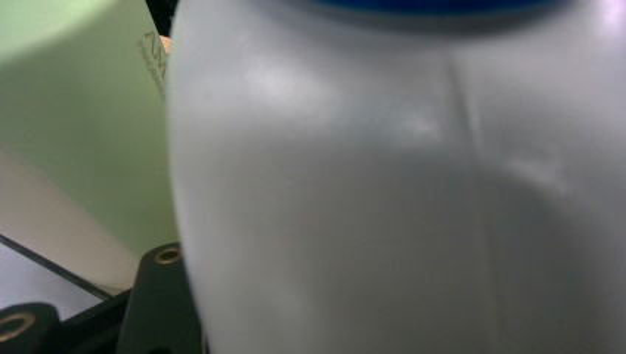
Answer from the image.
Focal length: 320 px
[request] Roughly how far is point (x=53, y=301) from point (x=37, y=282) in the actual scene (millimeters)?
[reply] 21 millimeters
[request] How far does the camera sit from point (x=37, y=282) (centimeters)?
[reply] 21.7 centimeters
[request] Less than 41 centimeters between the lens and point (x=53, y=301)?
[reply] Yes
